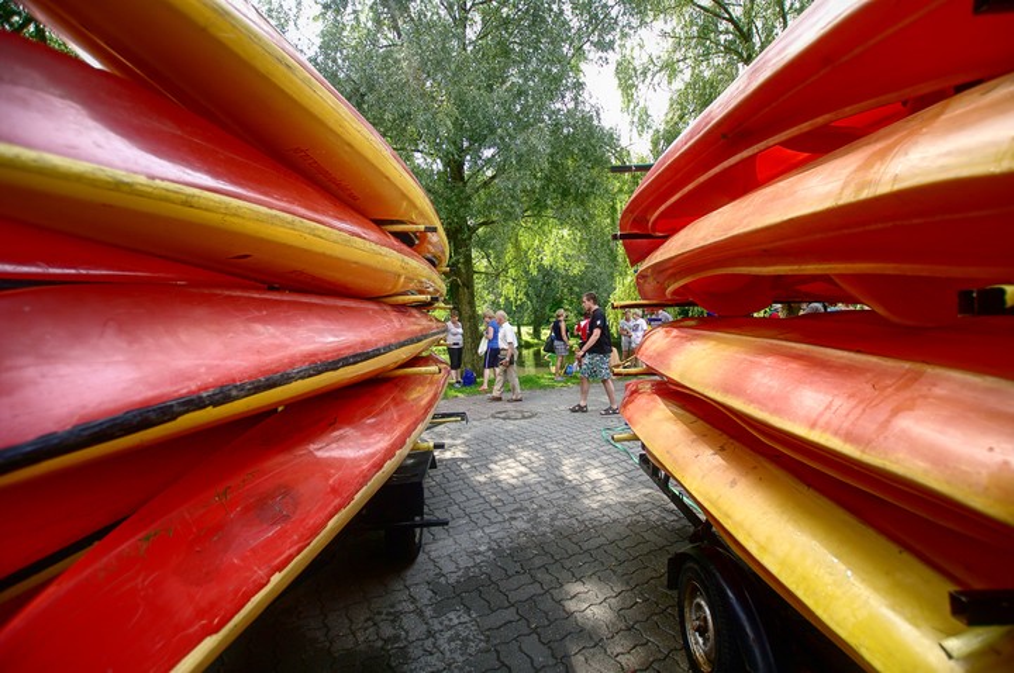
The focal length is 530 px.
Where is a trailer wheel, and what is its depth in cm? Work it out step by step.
Location: (404, 514)
Edge pixels: (400, 562), (410, 482)
Apparent size = sqrt((410 - 400)^2 + (562 - 482)^2) = 81 px
Real size: about 57.9 cm
Distance from the camera = focal length * real size / apparent size = 530 * 57.9 / 81 = 378.9 cm
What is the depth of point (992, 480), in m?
1.987
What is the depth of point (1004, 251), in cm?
215.3
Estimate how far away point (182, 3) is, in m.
2.329
